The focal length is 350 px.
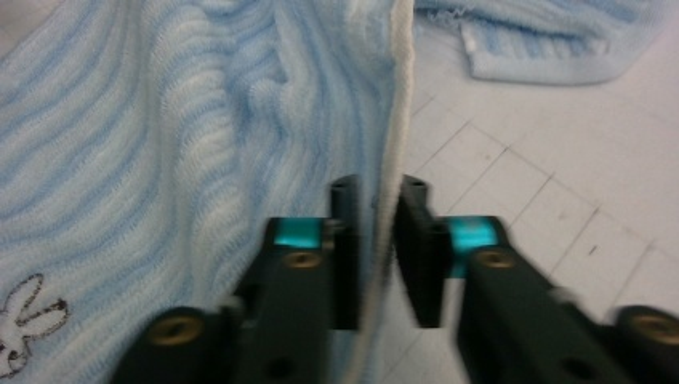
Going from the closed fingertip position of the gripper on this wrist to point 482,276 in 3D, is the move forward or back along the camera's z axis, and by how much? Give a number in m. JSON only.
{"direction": "back", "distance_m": 0.048}

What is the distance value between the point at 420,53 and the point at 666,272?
0.130m

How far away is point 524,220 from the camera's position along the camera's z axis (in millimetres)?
128

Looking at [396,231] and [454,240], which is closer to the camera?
[454,240]

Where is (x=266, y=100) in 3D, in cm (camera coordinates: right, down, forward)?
(-3.1, -4.1, 15.3)

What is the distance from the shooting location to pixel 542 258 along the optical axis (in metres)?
0.122

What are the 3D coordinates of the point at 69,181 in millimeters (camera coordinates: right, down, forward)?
(-102, -4, 131)

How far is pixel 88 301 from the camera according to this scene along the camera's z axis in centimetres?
9.4

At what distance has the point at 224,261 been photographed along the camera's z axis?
0.098 m

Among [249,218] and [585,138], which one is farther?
[585,138]

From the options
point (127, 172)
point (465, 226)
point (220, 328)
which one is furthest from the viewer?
point (127, 172)

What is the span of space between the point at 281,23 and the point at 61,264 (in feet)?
0.461

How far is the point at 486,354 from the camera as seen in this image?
0.061m

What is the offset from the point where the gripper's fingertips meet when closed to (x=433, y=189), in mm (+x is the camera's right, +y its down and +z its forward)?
(28, -10, 22)

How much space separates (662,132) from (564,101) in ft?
0.131

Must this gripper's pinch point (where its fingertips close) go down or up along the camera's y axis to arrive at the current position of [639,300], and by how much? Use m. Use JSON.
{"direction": "down", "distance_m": 0.027}

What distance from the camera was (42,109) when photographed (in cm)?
15.6

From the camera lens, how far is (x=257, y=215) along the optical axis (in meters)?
0.113

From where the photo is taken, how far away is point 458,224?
0.077m

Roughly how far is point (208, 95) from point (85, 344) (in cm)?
9.5

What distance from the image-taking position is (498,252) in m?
0.070

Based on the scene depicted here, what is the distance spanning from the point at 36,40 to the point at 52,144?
0.241 ft

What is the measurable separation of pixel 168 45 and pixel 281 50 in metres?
0.050

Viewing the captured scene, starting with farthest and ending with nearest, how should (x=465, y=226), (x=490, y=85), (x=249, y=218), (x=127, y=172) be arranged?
(x=490, y=85) > (x=127, y=172) > (x=249, y=218) > (x=465, y=226)

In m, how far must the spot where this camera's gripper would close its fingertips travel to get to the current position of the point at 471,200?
0.047

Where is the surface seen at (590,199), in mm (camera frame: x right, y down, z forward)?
(96, 2, 132)

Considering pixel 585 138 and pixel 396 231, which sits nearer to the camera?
pixel 396 231
